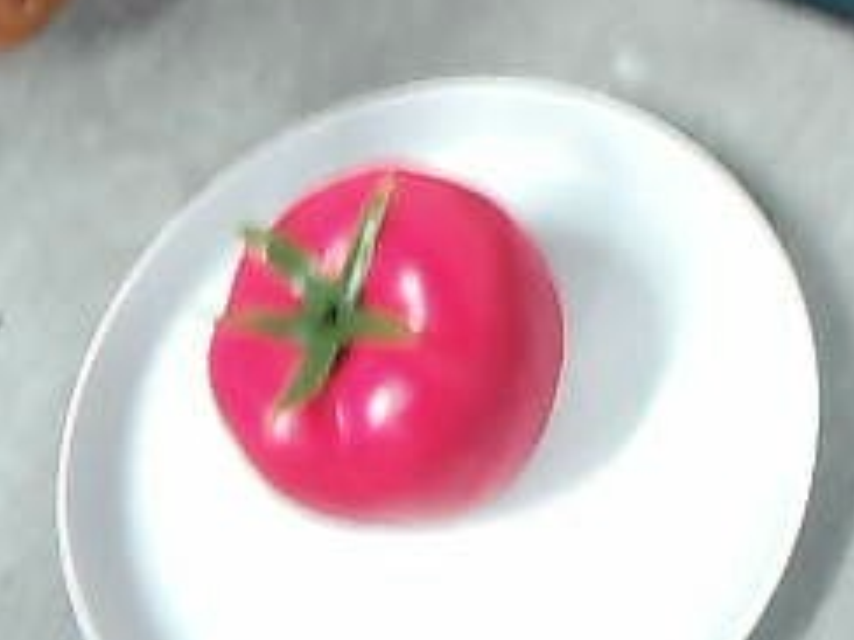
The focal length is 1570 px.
Edge to edge, the tomato spans 7.4 cm.
